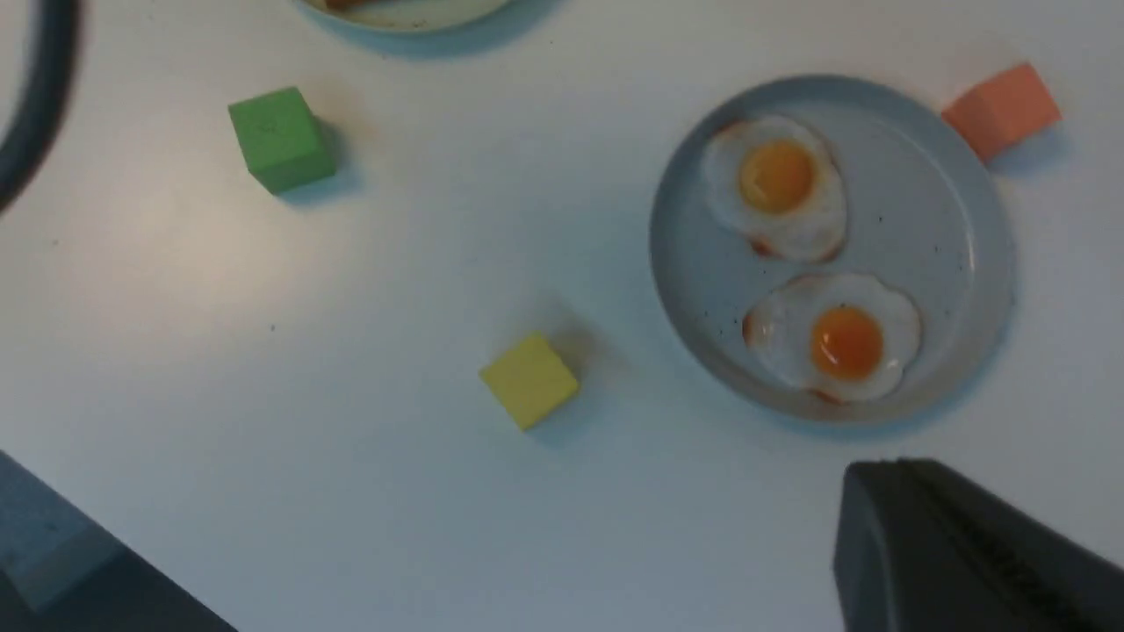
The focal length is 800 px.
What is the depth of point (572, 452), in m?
0.430
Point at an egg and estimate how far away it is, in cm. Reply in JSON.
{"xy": [774, 196], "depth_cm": 44.4}
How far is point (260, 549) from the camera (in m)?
0.411
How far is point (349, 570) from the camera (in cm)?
41.2
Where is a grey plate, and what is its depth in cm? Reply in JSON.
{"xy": [931, 244], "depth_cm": 45.8}
